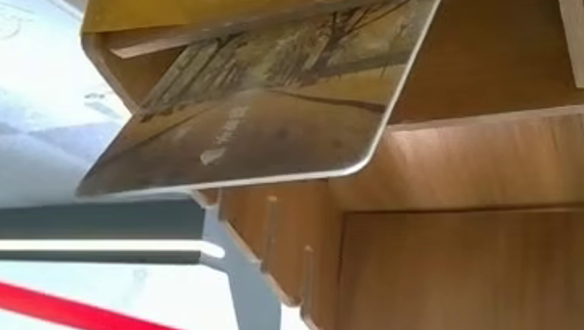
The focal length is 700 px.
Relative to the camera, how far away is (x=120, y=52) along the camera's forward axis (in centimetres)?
16.1

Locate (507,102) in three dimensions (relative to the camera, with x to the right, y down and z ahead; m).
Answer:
(0.041, -0.012, 0.137)

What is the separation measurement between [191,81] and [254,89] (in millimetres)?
19

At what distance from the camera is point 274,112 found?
113 mm

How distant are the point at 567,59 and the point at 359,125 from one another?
5.6cm

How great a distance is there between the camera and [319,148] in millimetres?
100

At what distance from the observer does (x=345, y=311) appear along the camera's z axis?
24.5 centimetres

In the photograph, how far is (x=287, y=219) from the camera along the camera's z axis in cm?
22.6

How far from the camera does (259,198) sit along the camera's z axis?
0.21 metres

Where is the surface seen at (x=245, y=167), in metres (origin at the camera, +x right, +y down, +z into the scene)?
(-0.007, 0.001, 0.104)

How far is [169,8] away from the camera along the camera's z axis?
15.1 centimetres

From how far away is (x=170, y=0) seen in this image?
0.497 feet

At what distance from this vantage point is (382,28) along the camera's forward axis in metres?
0.12

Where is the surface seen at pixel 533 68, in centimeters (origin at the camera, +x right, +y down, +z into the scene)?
(4.6, -1.8, 13.8)
